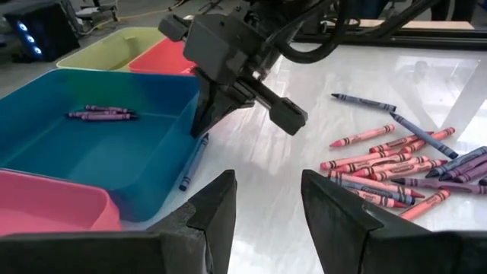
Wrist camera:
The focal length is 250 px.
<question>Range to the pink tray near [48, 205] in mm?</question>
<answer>234 mm</answer>
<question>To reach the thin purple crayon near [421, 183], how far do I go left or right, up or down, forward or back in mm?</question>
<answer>right by 171 mm, then down by 72 mm, then forward by 125 mm</answer>
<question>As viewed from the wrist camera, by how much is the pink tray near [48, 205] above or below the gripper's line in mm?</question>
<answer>down by 84 mm</answer>
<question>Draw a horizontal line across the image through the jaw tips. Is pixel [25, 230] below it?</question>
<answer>yes</answer>
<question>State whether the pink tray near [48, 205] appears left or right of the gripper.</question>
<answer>left</answer>
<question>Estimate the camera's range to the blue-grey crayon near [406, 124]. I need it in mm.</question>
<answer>315 mm</answer>
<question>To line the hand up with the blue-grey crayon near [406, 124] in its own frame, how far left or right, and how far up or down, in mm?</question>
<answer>right by 197 mm, then down by 34 mm</answer>
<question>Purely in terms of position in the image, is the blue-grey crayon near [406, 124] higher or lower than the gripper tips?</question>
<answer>higher</answer>
